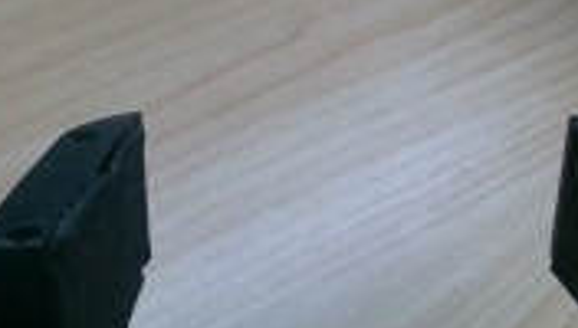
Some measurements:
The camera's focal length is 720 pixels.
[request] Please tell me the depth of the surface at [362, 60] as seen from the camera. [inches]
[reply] About 9.1 inches from the camera.
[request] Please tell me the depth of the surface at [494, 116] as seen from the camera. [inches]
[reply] About 8.7 inches from the camera.
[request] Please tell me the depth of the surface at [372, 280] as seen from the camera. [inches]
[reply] About 7.3 inches from the camera.
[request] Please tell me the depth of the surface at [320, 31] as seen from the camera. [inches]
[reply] About 9.4 inches from the camera.
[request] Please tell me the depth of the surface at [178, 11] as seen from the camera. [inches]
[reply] About 9.5 inches from the camera.
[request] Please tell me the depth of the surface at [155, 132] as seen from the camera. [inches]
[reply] About 8.3 inches from the camera.
